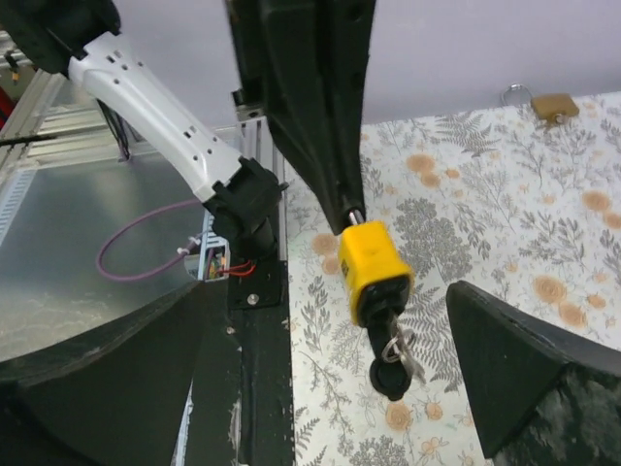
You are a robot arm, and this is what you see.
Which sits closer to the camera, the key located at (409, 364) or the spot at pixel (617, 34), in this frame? the key located at (409, 364)
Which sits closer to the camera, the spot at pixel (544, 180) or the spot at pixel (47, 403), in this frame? the spot at pixel (47, 403)
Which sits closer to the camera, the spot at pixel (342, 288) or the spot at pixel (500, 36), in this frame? the spot at pixel (342, 288)
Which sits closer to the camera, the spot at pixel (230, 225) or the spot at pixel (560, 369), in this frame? the spot at pixel (560, 369)
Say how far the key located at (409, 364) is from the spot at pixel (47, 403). 17 cm
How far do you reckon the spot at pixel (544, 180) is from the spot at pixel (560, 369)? 65 cm
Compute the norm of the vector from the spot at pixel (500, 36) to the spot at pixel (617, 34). 21 cm
